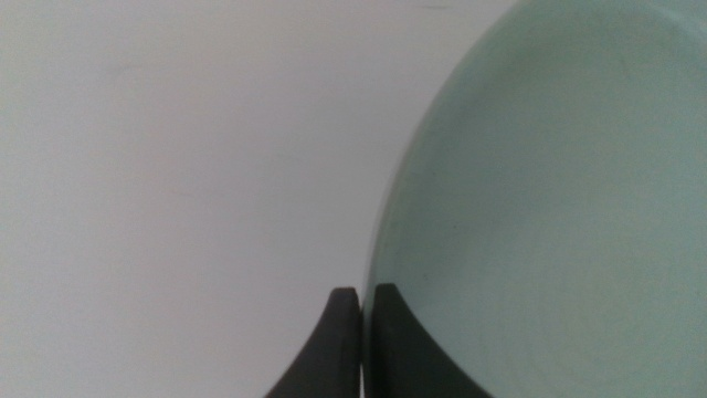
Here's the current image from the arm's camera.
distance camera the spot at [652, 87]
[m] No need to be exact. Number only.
0.19

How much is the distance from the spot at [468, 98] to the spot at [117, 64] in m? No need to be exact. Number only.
0.17

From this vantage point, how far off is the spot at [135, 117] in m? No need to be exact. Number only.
0.24

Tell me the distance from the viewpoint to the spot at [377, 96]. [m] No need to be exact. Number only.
0.26

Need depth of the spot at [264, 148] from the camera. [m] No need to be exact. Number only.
0.25

